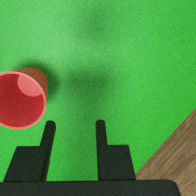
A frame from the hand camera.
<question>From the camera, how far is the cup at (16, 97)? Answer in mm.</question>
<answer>311 mm.</answer>
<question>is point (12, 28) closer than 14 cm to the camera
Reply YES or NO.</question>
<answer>NO.</answer>
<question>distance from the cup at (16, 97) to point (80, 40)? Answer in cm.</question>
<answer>14.8 cm.</answer>
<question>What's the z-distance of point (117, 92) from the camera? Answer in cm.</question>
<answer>35.9 cm.</answer>
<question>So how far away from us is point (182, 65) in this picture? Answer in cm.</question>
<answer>35.6 cm.</answer>
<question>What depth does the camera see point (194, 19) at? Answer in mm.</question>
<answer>331 mm.</answer>
